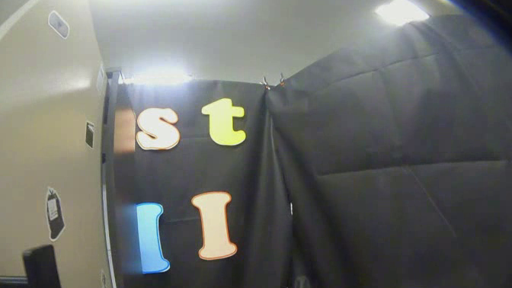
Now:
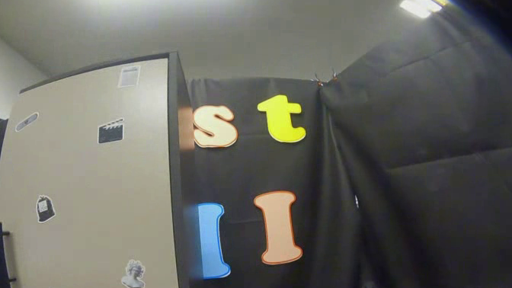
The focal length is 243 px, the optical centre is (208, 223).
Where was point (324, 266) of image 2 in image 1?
[258, 261]
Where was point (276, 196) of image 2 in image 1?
[213, 196]
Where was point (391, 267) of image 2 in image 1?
[320, 264]
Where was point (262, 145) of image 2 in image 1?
[203, 147]
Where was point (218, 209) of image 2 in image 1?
[157, 209]
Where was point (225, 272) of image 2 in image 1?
[165, 267]
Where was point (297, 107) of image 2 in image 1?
[240, 111]
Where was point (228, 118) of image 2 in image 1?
[172, 121]
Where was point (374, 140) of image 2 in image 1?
[310, 147]
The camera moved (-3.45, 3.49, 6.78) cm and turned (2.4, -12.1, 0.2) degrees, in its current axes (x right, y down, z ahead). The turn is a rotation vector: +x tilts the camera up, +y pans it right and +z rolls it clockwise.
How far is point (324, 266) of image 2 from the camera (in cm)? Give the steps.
Same point in image 1: (258, 261)
Lens distortion: too large to triangulate
Estimated depth ≈ 83.9 cm
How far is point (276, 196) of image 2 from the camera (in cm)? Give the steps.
Same point in image 1: (213, 196)
Lens distortion: too large to triangulate
Estimated depth ≈ 88.4 cm
